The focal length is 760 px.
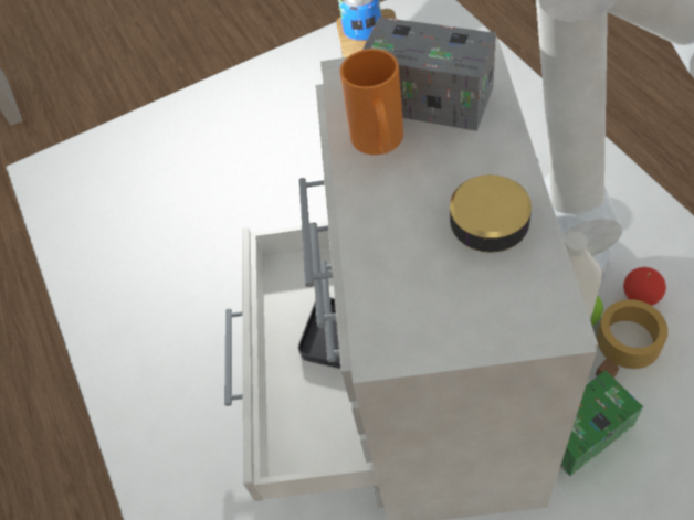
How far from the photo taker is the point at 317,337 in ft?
3.921

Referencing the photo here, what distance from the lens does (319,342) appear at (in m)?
1.189

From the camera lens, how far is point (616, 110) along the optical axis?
2573mm

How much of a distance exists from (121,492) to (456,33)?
86.8 cm

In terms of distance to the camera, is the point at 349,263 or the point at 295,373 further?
the point at 295,373

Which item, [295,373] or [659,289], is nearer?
[295,373]

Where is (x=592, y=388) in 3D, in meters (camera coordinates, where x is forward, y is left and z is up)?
(1.143, -0.368, -0.192)

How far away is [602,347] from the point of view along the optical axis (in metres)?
1.238

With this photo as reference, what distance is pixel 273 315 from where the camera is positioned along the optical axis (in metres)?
1.231

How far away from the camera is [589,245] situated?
1.228 meters

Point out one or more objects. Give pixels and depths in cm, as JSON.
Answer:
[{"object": "jar", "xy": [359, 8], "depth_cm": 147.0}, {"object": "can", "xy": [490, 213], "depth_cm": 78.7}, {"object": "box", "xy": [439, 70], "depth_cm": 84.5}]

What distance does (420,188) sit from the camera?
33.95 inches

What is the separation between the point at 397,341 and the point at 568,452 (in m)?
0.473

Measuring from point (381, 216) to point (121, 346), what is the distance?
715mm

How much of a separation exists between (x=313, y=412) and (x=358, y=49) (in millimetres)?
770

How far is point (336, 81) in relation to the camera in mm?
981

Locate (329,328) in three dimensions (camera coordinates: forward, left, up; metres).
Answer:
(1.048, 0.024, -0.095)
